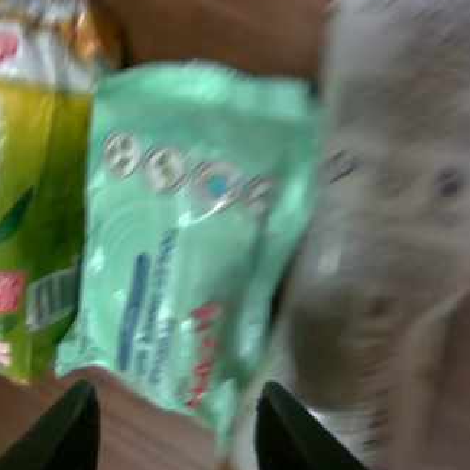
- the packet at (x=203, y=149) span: 11.0 centimeters
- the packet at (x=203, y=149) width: 6.4 centimeters
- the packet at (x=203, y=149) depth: 13.0 centimeters
